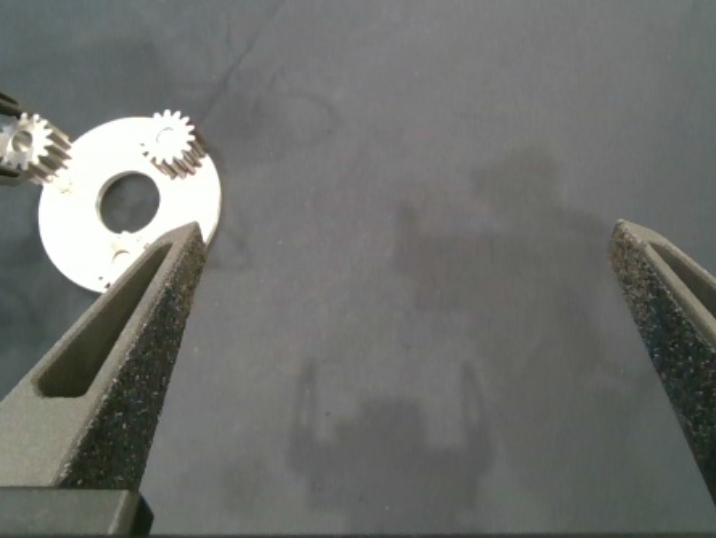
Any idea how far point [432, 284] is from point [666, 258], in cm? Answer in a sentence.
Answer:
The actual distance between point [432, 284] and point [666, 258] is close to 26.3cm.
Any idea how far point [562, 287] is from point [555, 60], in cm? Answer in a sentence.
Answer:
The actual distance between point [562, 287] and point [555, 60] is close to 18.0cm.
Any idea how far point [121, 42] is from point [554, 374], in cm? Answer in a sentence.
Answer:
The actual distance between point [121, 42] and point [554, 374] is close to 42.4cm.
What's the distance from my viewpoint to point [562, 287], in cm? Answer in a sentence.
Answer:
Along the camera's viewing axis, point [562, 287] is 36.4cm out.
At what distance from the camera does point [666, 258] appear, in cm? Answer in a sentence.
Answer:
In this image, the depth of point [666, 258] is roughly 10.7cm.
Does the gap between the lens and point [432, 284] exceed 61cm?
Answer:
no
